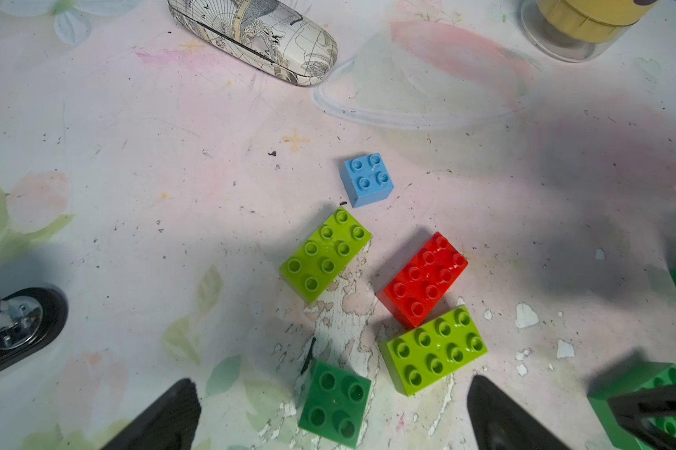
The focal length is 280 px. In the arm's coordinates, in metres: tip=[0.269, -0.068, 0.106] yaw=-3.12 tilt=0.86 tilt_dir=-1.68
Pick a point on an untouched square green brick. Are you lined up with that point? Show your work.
Untouched square green brick: at (336, 404)
Spot straight below the gripper: (308, 362)
Gap right in the image ≈ 0.013 m
Gap up in the image ≈ -0.016 m
Image right, in the arm's axes = (cos(yaw), sin(yaw)) = (cos(-3.12), sin(-3.12)) = (-1.000, -0.022)
Image up, in the arm's axes = (-sin(yaw), cos(yaw)) = (0.022, -1.000)
Move = gap right × image right + gap up × image up = 0.013 × (-1.000, -0.022) + (-0.016) × (0.022, -1.000) = (-0.013, 0.016) m
Goal = tip + move = (0.269, -0.068) + (-0.013, 0.016) = (0.256, -0.052) m
Length of the move = √((-0.013)² + 0.016²) = 0.021 m
Lined up (within 0.02 m)? 0.021 ≥ 0.02, so no
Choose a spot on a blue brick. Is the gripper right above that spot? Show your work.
Blue brick: at (367, 179)
Spot straight below the gripper: (308, 362)
Gap right in the image ≈ 0.041 m
Gap up in the image ≈ 0.121 m
Image right, in the arm's axes = (cos(yaw), sin(yaw)) = (cos(-3.12), sin(-3.12)) = (-1.000, -0.022)
Image up, in the arm's axes = (-sin(yaw), cos(yaw)) = (0.022, -1.000)
Move = gap right × image right + gap up × image up = 0.041 × (-1.000, -0.022) + 0.121 × (0.022, -1.000) = (-0.038, -0.122) m
Goal = tip + move = (0.269, -0.068) + (-0.038, -0.122) = (0.231, -0.190) m
Length of the move = √((-0.038)² + (-0.122)²) = 0.128 m
Lined up (within 0.02 m)? 0.128 ≥ 0.02, so no
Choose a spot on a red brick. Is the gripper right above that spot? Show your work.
Red brick: at (423, 279)
Spot straight below the gripper: (308, 362)
Gap right in the image ≈ 0.079 m
Gap up in the image ≈ 0.050 m
Image right, in the arm's axes = (cos(yaw), sin(yaw)) = (cos(-3.12), sin(-3.12)) = (-1.000, -0.022)
Image up, in the arm's axes = (-sin(yaw), cos(yaw)) = (0.022, -1.000)
Move = gap right × image right + gap up × image up = 0.079 × (-1.000, -0.022) + 0.050 × (0.022, -1.000) = (-0.078, -0.052) m
Goal = tip + move = (0.269, -0.068) + (-0.078, -0.052) = (0.191, -0.120) m
Length of the move = √((-0.078)² + (-0.052)²) = 0.094 m
Lined up (within 0.02 m)? 0.094 ≥ 0.02, so no
